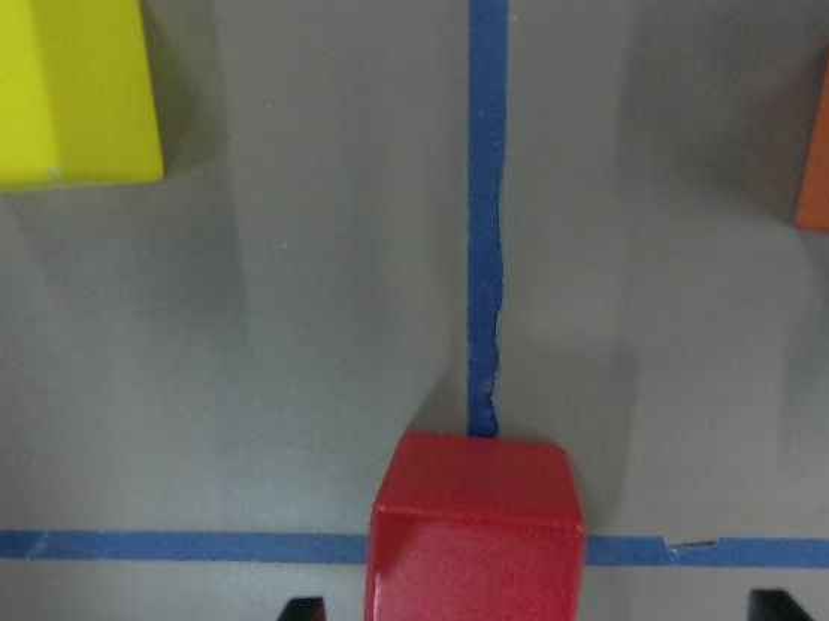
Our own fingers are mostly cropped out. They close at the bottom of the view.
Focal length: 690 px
Is the yellow cube at (78,112) left or right of the gripper, and by how much in centimetres? Roughly is fine.
Answer:
10 centimeters to the left
How far are you from the red block at (475,544)? Measure from the fingertips. In centimetres, please. Roughly is fine.
Answer:
2 centimeters
Guess how far the yellow cube at (78,112) is from the lens. In centimetres, please. Roughly is fine.
Answer:
15 centimeters
